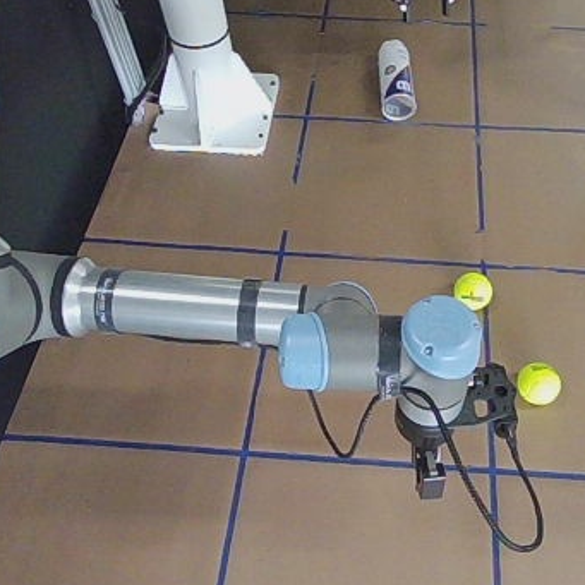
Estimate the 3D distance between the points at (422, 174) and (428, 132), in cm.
13.4
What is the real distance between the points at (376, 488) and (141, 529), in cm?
36.0
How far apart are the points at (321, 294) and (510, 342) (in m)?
0.52
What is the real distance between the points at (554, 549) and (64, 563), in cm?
72.2
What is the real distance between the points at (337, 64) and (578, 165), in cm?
64.3
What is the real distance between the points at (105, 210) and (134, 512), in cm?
63.6
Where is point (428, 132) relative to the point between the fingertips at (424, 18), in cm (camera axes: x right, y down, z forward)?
1.7, 22.6, 9.3
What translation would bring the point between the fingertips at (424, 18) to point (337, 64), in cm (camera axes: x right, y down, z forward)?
-19.8, 2.3, 22.8
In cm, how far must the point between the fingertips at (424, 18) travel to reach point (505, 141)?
32.3
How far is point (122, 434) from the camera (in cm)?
103.8
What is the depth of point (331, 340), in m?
0.60
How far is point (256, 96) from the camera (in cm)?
143.1
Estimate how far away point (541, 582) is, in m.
0.91
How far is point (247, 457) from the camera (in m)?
1.02
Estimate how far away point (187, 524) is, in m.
0.96
